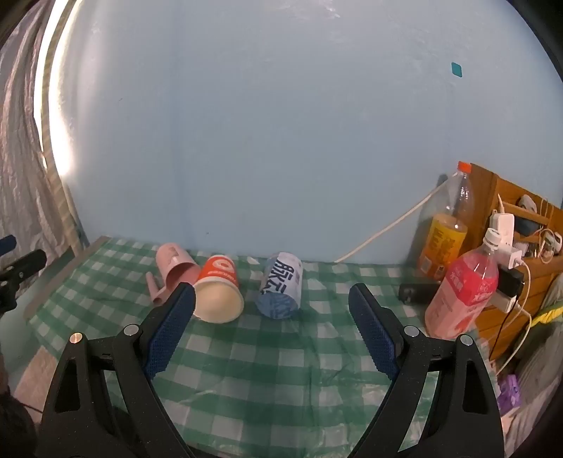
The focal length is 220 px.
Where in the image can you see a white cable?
(385,229)

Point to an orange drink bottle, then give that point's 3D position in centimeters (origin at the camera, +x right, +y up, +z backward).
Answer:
(445, 233), at (32.7, -0.8, -32.0)

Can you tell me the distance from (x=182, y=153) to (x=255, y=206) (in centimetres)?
19.4

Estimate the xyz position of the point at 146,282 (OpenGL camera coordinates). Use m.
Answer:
(-0.259, -0.109, -0.381)

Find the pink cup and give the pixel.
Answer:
(174, 271)

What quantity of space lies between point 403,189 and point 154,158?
53.8 cm

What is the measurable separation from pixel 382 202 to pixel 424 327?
0.258m

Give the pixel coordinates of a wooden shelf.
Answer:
(521, 226)

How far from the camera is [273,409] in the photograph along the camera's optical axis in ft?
0.656

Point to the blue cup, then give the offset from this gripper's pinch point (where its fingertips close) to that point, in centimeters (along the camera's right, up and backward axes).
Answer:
[282,285], offset (1.1, -4.9, -18.9)

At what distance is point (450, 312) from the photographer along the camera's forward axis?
8.97 inches

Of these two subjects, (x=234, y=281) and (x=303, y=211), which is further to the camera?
(x=303, y=211)

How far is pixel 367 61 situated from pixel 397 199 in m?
0.279

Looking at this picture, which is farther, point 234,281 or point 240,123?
point 240,123

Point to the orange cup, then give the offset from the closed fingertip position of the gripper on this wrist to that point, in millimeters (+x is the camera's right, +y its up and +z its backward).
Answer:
(218, 289), offset (-83, -53, -177)

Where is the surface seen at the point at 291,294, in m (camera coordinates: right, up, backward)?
(0.026, -0.097, -0.311)

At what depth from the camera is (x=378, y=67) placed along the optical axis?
27.9 centimetres

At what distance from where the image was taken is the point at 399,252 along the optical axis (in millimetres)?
446

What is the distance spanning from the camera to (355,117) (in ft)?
1.097

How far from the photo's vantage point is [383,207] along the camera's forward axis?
15.91 inches

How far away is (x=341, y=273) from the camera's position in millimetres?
438

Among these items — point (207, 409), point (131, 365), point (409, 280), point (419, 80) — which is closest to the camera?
point (131, 365)

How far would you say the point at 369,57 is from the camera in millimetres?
272
